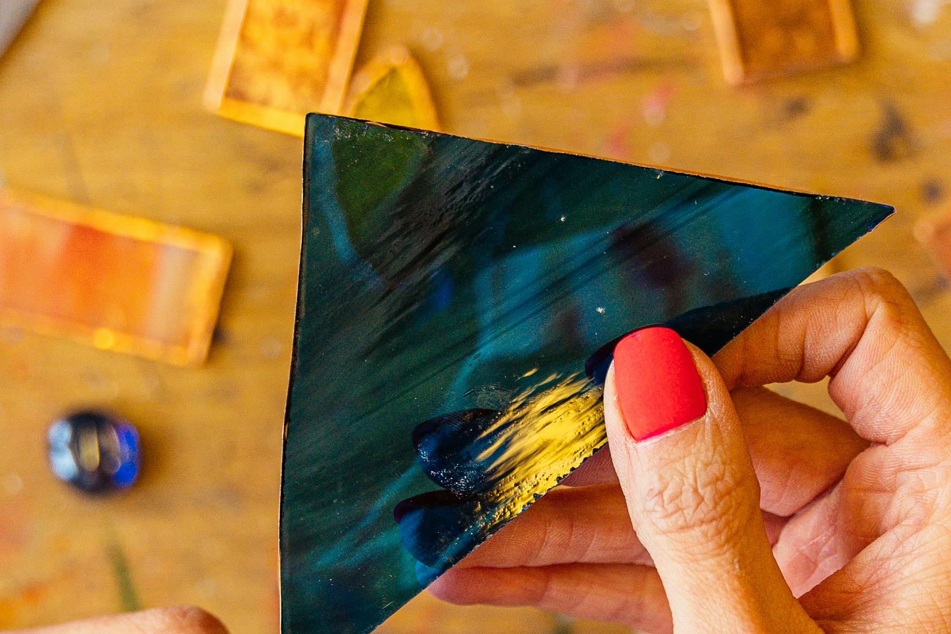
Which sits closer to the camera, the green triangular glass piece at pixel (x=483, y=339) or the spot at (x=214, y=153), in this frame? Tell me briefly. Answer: Closer: the green triangular glass piece at pixel (x=483, y=339)
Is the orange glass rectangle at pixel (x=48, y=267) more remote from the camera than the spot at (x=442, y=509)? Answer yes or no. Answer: Yes
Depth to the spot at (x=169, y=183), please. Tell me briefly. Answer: 34.1 cm from the camera.
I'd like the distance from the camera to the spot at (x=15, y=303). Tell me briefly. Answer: Estimated at 34.1 cm.
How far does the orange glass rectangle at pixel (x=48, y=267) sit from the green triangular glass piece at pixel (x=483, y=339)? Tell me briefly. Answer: About 11.0 cm, straight-line.
